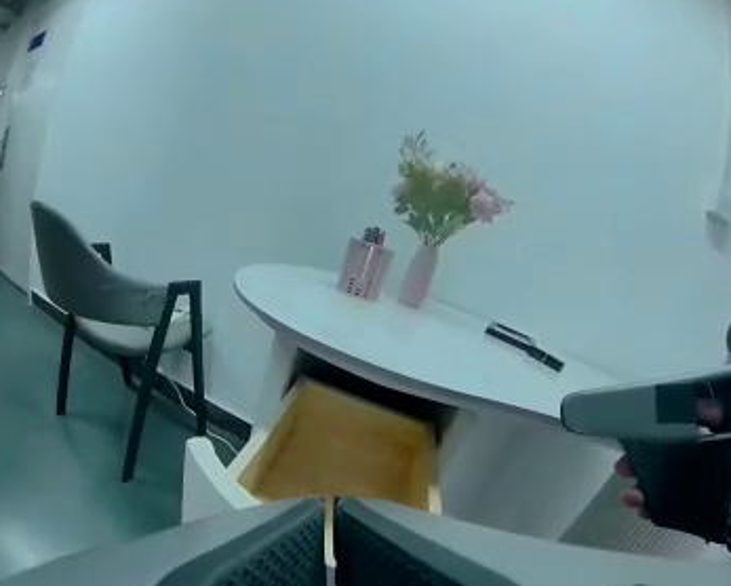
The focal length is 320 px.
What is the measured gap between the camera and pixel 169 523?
0.666 meters

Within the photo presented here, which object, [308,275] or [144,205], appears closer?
[308,275]

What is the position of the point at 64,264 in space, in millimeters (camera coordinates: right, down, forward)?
(-689, -92, 558)

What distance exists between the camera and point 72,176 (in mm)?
1264

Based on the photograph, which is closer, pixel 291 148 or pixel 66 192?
pixel 291 148

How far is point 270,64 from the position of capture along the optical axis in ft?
3.184

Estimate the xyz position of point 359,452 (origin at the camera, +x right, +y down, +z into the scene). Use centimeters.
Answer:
(-0.7, 26.3, 48.7)

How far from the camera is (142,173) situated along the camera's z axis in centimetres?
113.9

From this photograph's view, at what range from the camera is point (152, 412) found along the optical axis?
108.2cm

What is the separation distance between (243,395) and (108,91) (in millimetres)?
1605

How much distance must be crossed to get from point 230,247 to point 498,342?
896 millimetres

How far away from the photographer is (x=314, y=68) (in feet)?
3.078

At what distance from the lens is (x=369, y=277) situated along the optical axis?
57.3cm

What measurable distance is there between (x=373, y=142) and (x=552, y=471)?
1.135 metres

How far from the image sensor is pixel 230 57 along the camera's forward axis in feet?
3.287

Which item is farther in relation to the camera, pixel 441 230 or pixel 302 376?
pixel 441 230

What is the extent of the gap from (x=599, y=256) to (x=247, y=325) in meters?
1.113

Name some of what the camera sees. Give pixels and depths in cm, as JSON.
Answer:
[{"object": "open drawer", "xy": [342, 443], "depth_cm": 49.1}]
